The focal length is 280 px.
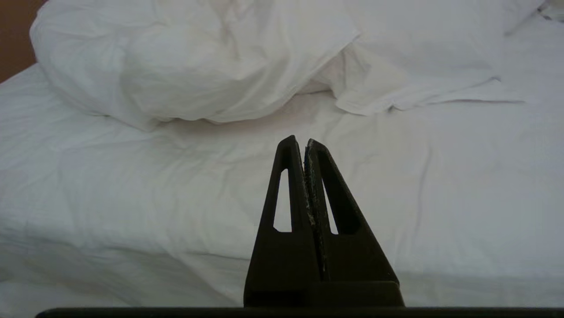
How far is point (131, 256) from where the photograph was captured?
416 millimetres

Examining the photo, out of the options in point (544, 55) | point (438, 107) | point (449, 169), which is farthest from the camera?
point (544, 55)

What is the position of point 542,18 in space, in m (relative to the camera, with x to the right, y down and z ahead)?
(0.867, -0.475, 0.947)

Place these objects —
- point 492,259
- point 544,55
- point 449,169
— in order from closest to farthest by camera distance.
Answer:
point 492,259
point 449,169
point 544,55

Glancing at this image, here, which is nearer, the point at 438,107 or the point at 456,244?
the point at 456,244

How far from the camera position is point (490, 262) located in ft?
1.177

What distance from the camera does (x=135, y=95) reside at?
0.412 metres

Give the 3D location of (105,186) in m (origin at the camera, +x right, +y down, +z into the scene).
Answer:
(-0.276, 0.039, 0.443)

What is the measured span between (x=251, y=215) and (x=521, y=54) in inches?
33.86

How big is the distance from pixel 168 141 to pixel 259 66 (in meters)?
0.230

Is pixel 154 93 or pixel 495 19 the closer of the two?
pixel 154 93

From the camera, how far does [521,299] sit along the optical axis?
358 mm

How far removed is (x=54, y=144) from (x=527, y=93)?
0.958m

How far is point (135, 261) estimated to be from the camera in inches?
16.55

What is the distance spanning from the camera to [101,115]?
565mm

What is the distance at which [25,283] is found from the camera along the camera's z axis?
54.5 cm

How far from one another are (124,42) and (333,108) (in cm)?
40.4

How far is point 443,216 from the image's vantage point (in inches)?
15.51

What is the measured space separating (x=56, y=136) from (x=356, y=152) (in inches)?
21.62

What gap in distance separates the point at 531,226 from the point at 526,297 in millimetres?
91

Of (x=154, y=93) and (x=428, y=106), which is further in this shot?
(x=428, y=106)

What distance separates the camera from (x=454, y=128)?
1.731ft

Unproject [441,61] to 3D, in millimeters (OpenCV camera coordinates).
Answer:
(334, -209, 596)
